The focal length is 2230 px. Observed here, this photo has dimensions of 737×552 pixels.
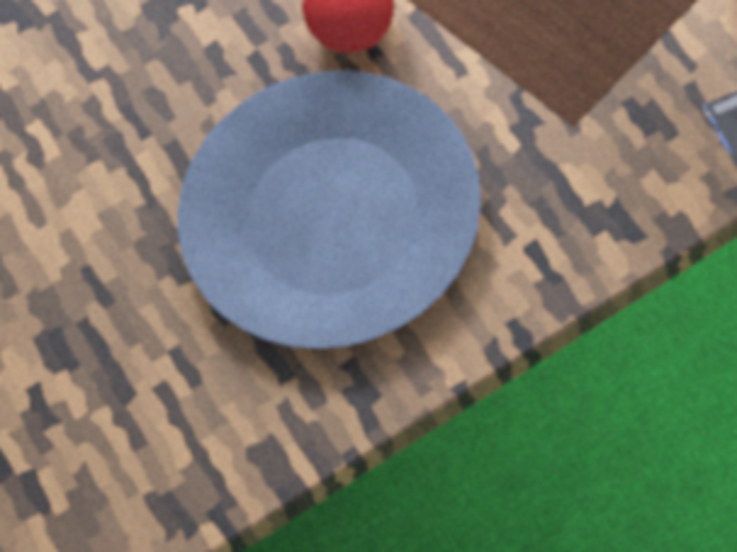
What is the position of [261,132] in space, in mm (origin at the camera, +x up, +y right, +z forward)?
(95, -71, 1485)

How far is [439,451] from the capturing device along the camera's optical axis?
2.282 meters

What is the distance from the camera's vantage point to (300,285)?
1.445 meters

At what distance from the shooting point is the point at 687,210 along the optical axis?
4.696ft

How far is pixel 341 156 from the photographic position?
1.478 meters

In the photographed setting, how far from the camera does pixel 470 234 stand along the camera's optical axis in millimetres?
1425

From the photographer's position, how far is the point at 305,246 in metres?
1.456

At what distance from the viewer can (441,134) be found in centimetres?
146.0

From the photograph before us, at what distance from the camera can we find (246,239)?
4.801 ft

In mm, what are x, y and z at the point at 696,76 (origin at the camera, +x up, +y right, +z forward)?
(132, 218, 1469)

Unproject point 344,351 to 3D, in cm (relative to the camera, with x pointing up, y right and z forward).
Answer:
(-4.8, -1.5, 142.7)

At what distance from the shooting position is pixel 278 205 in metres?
1.471
